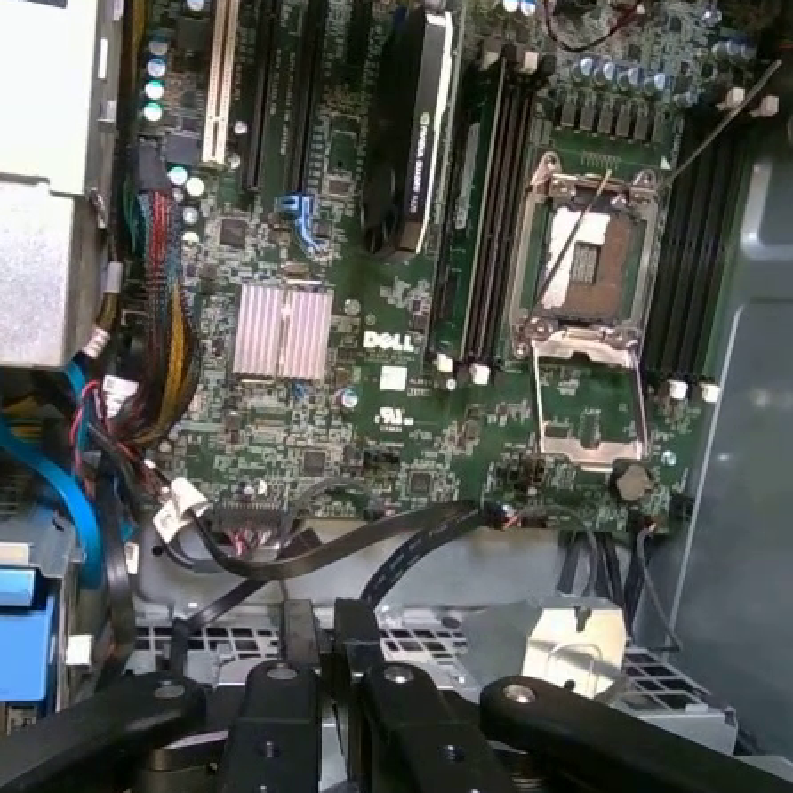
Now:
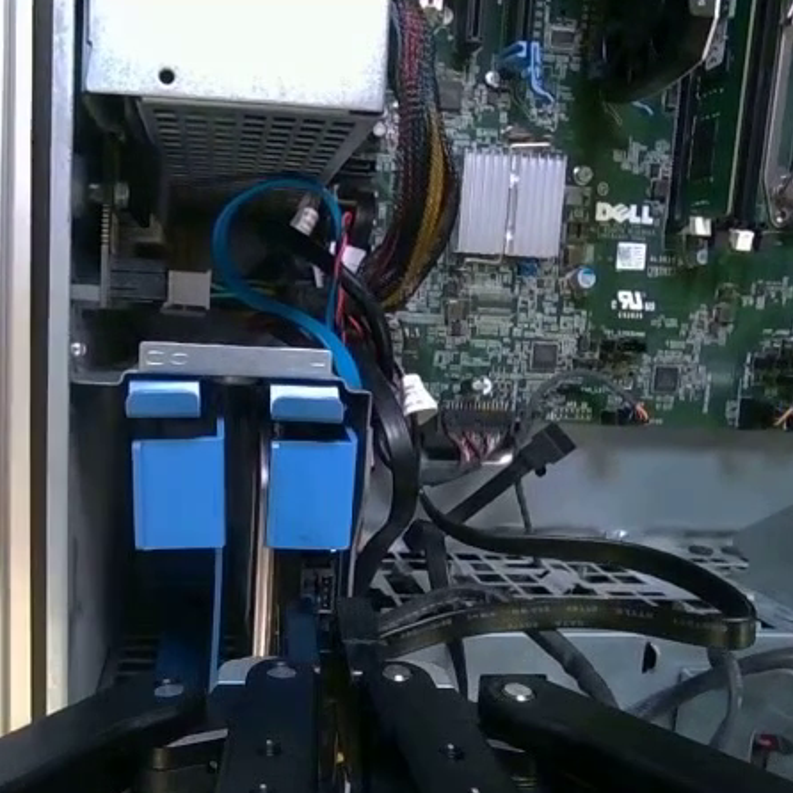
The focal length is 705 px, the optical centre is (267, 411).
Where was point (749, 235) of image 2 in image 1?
[486, 370]
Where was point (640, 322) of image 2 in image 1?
[400, 435]
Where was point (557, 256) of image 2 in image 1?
[327, 377]
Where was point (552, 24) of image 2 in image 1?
[329, 174]
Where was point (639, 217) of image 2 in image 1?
[401, 345]
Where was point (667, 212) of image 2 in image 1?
[426, 342]
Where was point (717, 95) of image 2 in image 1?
[460, 254]
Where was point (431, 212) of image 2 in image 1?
[173, 376]
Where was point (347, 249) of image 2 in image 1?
[117, 384]
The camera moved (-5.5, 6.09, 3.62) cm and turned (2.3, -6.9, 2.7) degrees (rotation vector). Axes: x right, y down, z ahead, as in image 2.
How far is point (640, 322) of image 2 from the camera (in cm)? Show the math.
Same point in image 1: (400, 435)
Lens distortion: small
Corrected for the turn = (400, 435) rotated by (-2.3, 6.9, -2.7) degrees = (492, 456)
Shift in x = 492 − 640 = -148 px
Pixels from centre = 492 − 267 = 225 px
Depth = (focal length × move right − pixels from centre × move ahead) / shift = (705 × (-5.5) − 225 × 3.62) / (-148) = (-3877.5 − 814.5) / (-148) = -4692 / (-148) = 31.7 cm
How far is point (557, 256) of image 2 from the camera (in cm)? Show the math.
Same point in image 1: (327, 377)
Lens distortion: small
Corrected for the turn = (327, 377) rotated by (-2.3, 6.9, -2.7) degrees = (413, 400)
Shift in x = 413 − 557 = -144 px
Pixels from centre = 413 − 267 = 146 px
Depth = (focal length × move right − pixels from centre × move ahead) / shift = (705 × (-5.5) − 146 × 3.62) / (-144) = (-3877.5 − 528.52) / (-144) = -4406.02 / (-144) = 30.6 cm
